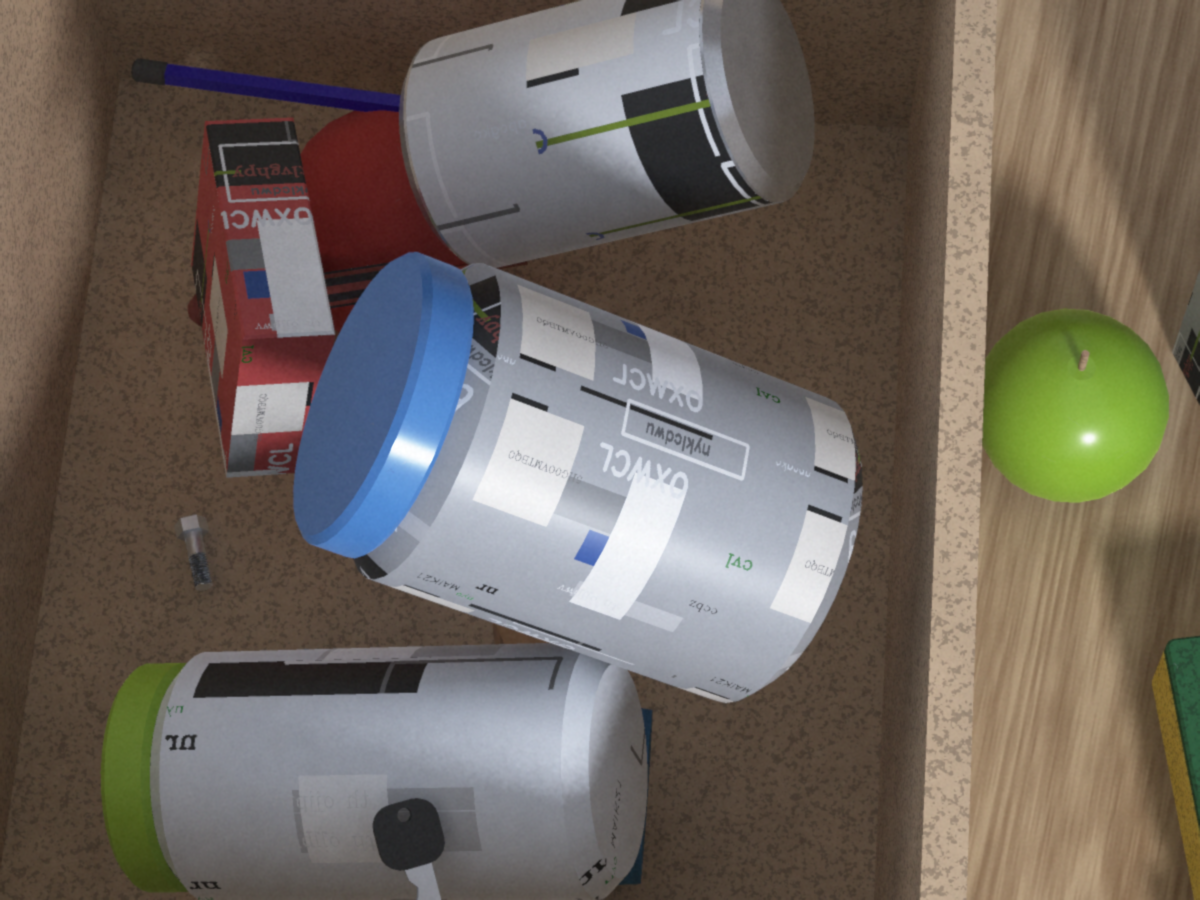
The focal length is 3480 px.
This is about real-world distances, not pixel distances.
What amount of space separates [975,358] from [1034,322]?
0.20 metres

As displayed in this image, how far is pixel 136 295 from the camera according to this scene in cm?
118.8

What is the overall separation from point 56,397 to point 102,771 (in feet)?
0.65

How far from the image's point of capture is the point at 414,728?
95.6 cm

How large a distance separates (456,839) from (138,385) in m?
0.28

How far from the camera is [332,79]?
121.2 cm

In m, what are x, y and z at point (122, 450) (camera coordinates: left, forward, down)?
(0.160, 1.164, 0.000)

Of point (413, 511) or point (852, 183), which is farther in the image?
point (852, 183)

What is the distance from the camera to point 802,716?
1125mm

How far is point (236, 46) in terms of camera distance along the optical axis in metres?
1.20

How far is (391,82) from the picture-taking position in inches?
47.67

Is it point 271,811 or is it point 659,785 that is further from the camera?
point 659,785

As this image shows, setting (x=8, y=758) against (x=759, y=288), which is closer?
(x=8, y=758)

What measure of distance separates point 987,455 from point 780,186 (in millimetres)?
165

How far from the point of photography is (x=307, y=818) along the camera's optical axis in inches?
37.89

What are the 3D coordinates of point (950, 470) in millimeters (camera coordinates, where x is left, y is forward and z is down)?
(-93, 923, 5)

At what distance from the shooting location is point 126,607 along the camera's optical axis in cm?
114.2
